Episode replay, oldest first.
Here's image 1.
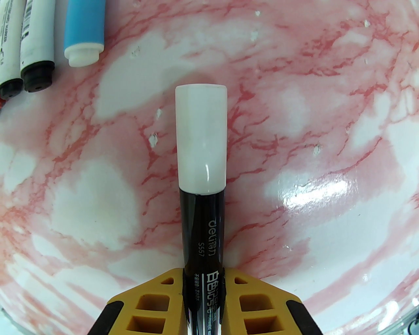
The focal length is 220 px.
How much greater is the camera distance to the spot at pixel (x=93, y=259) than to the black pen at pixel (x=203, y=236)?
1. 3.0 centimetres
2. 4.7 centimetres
1. 3.0 centimetres
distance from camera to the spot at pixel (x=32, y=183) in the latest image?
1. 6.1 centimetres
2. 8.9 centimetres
2. 8.9 centimetres
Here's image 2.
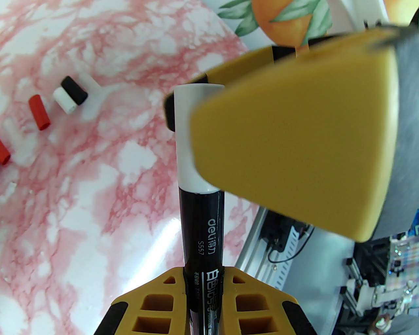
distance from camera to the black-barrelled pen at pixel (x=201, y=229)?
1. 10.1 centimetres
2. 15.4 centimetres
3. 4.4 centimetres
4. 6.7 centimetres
4. 6.7 centimetres
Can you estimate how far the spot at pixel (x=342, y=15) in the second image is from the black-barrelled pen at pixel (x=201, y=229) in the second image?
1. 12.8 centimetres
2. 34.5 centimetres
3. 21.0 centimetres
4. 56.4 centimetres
4. 56.4 centimetres
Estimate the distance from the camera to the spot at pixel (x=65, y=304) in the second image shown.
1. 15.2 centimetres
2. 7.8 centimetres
1. 15.2 centimetres
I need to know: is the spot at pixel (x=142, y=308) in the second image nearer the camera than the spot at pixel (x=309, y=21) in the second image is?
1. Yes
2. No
1. Yes
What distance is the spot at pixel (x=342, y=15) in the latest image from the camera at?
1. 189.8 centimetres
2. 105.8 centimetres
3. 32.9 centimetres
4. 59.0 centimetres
3. 32.9 centimetres
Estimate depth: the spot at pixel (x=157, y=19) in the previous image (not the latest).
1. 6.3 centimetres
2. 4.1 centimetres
1. 6.3 centimetres
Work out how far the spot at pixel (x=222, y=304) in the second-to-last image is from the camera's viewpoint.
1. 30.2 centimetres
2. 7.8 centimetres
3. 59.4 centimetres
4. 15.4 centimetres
2. 7.8 centimetres
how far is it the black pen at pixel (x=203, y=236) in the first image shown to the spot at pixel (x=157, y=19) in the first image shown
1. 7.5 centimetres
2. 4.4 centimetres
1. 7.5 centimetres
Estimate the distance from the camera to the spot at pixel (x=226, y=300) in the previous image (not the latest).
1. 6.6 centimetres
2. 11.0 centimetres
1. 6.6 centimetres
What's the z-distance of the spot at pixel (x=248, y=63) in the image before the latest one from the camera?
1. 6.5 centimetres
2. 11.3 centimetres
1. 6.5 centimetres
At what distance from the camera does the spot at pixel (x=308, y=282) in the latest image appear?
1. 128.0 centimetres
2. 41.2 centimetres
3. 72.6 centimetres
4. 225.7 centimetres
2. 41.2 centimetres
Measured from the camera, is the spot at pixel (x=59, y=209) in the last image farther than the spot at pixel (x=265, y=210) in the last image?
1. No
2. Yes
1. No
